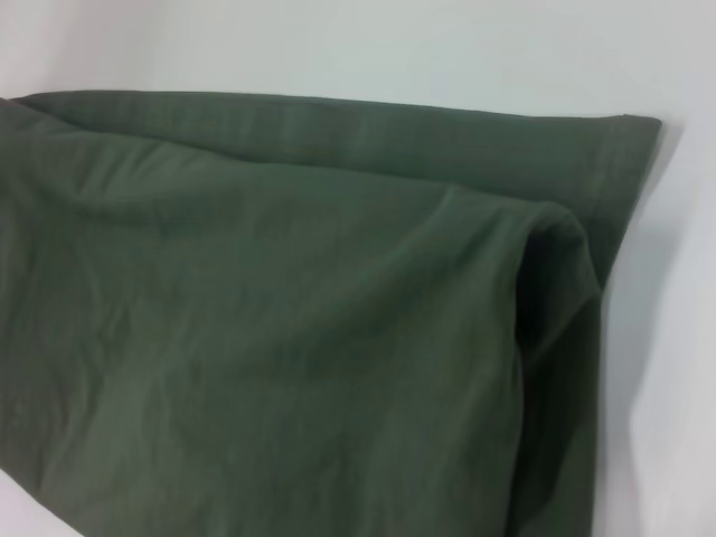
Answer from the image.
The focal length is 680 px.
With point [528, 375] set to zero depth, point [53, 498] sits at 120 millimeters.
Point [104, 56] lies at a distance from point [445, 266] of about 324 millimeters.
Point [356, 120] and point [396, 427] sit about 147 millimeters from each other.
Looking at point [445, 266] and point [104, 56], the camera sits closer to point [445, 266].
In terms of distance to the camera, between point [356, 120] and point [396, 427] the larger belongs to point [356, 120].
